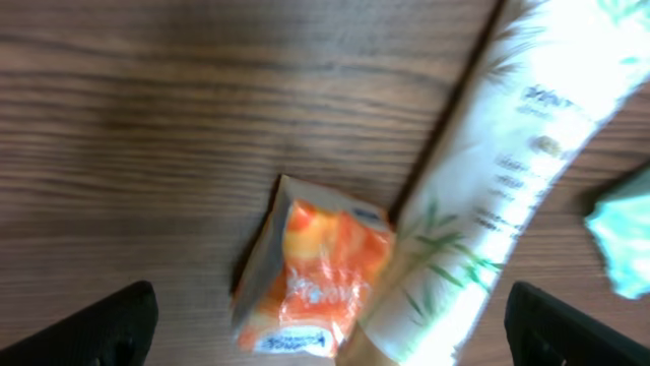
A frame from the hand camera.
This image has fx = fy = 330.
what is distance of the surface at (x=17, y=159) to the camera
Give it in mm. about 131 mm
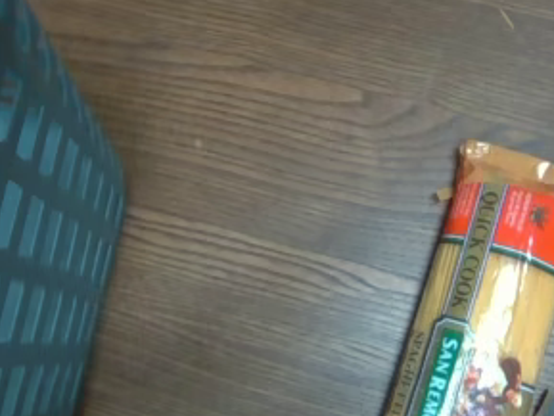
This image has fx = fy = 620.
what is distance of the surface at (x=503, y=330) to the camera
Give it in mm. about 364 mm
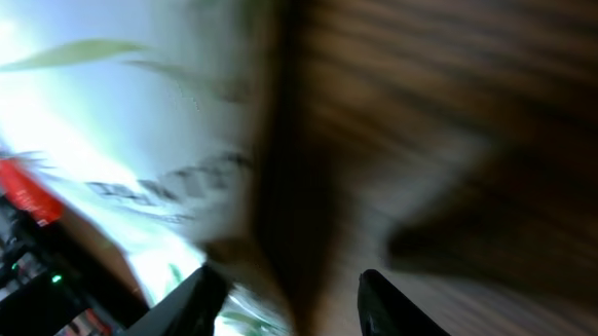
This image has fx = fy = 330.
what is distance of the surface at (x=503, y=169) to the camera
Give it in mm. about 66 mm
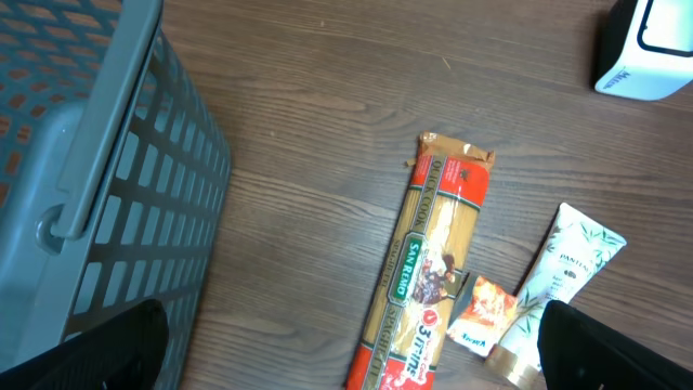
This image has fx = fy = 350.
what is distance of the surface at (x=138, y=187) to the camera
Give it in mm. about 215 mm
